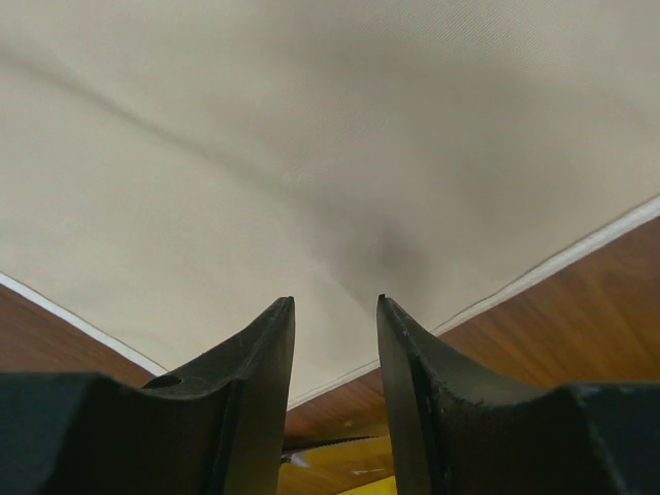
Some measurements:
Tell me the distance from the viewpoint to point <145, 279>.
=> 19.2 centimeters.
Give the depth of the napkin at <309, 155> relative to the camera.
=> 14.5 centimeters.
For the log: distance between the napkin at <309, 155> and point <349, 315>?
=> 8.1 centimeters.
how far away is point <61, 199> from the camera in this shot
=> 16.7 centimeters.
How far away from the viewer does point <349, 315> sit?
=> 19.2 centimeters.
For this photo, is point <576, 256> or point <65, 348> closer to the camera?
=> Point <576, 256>.
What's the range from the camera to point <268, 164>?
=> 14.8 centimeters.
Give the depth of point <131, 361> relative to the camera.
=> 23.5 centimeters.
